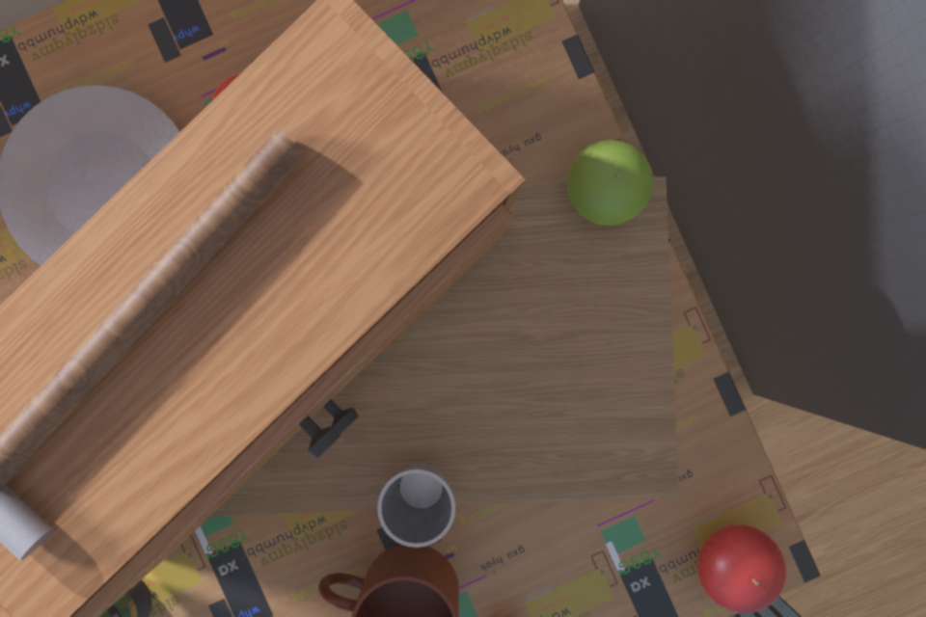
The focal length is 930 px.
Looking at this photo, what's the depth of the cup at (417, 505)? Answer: Approx. 34.5 inches.
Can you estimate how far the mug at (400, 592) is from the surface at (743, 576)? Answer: Approx. 12.3 inches.
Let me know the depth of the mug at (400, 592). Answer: Approx. 34.5 inches.
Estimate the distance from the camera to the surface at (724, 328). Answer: Approx. 69.1 inches.
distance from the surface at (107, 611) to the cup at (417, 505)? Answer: Approx. 11.1 inches.
